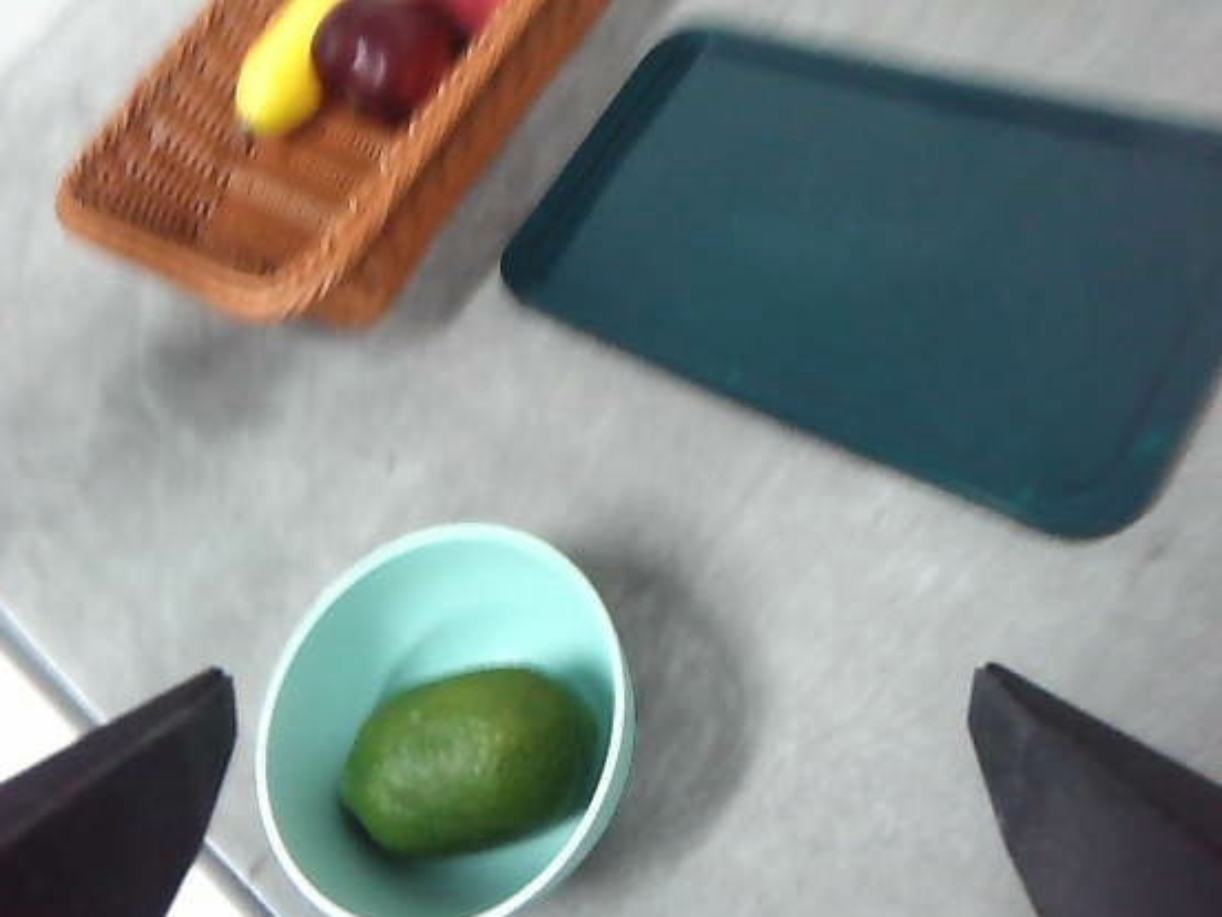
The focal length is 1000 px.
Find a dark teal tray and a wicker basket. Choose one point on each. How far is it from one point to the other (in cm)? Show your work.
Dark teal tray: pixel (990, 289), depth ≈ 34.9 cm
Wicker basket: pixel (213, 227), depth ≈ 50.8 cm
Offset in the image plane ≈ 33.7 cm
Depth offset = 50.8 - 34.9 = 15.9 cm
Total distance = sqrt(offset in the image plane^2 + depth offset^2) = sqrt(33.7^2 + 15.9^2) = 37.3 cm
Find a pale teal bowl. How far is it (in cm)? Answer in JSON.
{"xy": [459, 599], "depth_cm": 34.7}
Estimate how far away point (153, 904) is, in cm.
10.5
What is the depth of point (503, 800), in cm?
29.2
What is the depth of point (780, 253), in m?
0.388
